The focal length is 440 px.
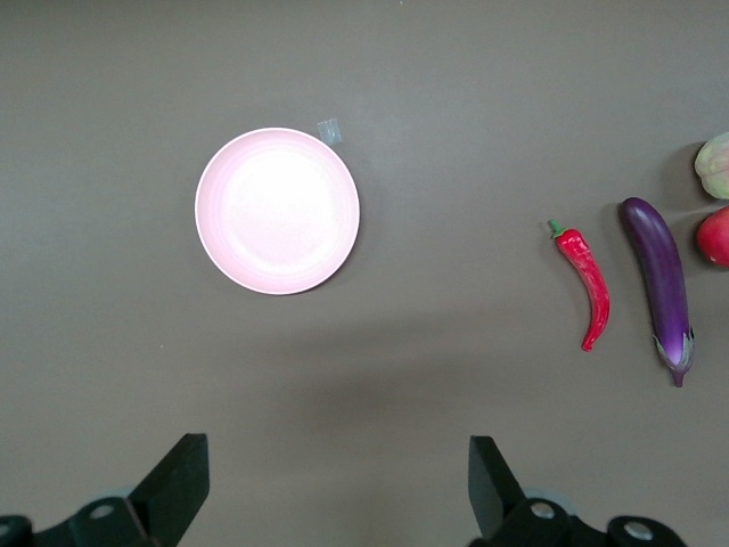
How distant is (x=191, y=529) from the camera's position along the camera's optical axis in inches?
23.82

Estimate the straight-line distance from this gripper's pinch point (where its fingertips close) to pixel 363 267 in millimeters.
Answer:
402

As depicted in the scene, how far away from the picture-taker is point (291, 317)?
1.862 feet

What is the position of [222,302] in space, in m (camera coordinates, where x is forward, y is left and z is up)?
(0.567, 0.187, -0.031)

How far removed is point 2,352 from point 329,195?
48.3 centimetres

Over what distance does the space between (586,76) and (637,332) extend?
325mm

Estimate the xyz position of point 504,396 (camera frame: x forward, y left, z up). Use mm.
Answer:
(574, -177, -153)

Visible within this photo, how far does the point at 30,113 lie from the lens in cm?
54.4

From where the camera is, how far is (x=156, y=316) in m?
0.571

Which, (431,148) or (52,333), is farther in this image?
(52,333)

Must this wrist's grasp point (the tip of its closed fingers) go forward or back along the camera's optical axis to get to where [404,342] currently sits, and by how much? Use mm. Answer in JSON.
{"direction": "forward", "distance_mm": 404}

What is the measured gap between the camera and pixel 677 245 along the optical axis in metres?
0.551

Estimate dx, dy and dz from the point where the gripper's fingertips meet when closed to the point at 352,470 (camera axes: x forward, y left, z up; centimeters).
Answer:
(42.5, 1.0, -19.4)

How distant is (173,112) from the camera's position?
1.778ft

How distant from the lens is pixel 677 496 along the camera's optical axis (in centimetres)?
58.6

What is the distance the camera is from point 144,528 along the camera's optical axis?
0.107 metres

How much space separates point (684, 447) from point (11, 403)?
0.898 m

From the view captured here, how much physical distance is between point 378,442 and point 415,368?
0.112 metres

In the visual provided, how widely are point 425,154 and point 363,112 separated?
0.299 feet

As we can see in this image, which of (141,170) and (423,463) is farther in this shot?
(423,463)

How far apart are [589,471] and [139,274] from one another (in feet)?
2.119

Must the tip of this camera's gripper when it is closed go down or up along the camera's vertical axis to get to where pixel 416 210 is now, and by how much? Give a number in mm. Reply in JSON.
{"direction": "up", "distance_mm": 147}

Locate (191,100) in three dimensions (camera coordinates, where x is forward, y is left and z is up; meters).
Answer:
(0.540, 0.217, 0.219)

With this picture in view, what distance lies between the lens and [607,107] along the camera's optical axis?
532 millimetres
